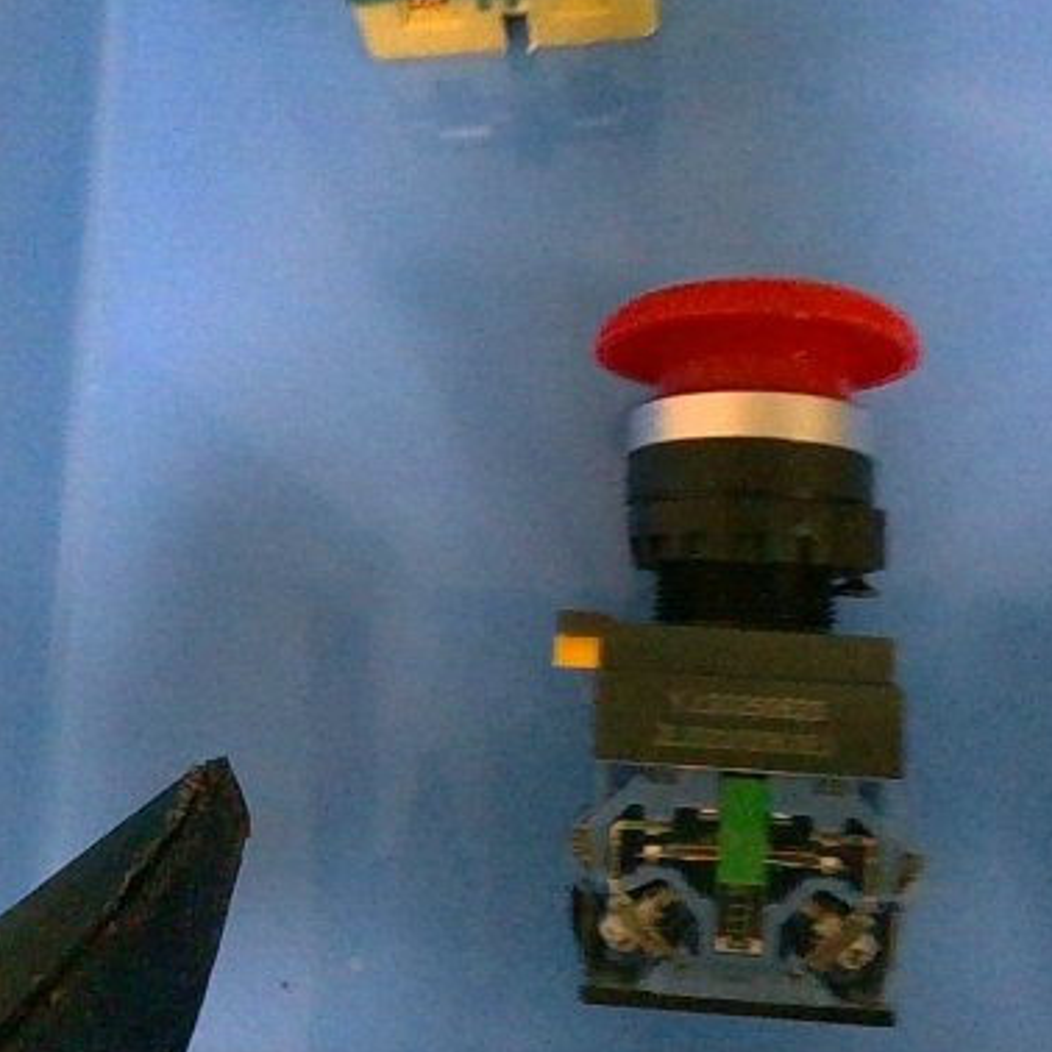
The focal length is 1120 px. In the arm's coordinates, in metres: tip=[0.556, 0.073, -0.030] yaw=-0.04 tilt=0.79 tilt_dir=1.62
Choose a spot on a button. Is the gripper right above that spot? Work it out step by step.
Button: at (747, 666)
Spot straight below the gripper: (668, 782)
Offset right in the image ≈ 0.009 m
Offset up in the image ≈ 0.012 m
Image right, in the arm's axes = (cos(yaw), sin(yaw)) = (cos(-0.04), sin(-0.04)) = (0.999, -0.040)
Image up, in the arm's axes = (-sin(yaw), cos(yaw)) = (0.040, 0.999)
Move = offset right × image right + offset up × image up = 0.009 × (0.999, -0.040) + 0.012 × (0.040, 0.999) = (0.009, 0.012) m
Target = tip + move = (0.556, 0.073) + (0.009, 0.012) = (0.565, 0.085) m
Distance to move = √(0.009² + 0.012²) = 0.015 m
Lined up (within 0.02 m)? 0.015 < 0.02, so yes
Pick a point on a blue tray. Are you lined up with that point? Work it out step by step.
Blue tray: at (20, 558)
Spot straight below the gripper: (668, 782)
Offset right in the image ≈ -0.086 m
Offset up in the image ≈ 0.030 m
Image right, in the arm's axes = (cos(yaw), sin(yaw)) = (cos(-0.04), sin(-0.04)) = (0.999, -0.040)
Image up, in the arm's axes = (-sin(yaw), cos(yaw)) = (0.040, 0.999)
Move = offset right × image right + offset up × image up = -0.086 × (0.999, -0.040) + 0.030 × (0.040, 0.999) = (-0.085, 0.033) m
Target = tip + move = (0.556, 0.073) + (-0.085, 0.033) = (0.471, 0.106) m
Distance to move = √((-0.085)² + 0.033²) = 0.091 m
Lined up (within 0.02 m)? 0.091 ≥ 0.02, so no
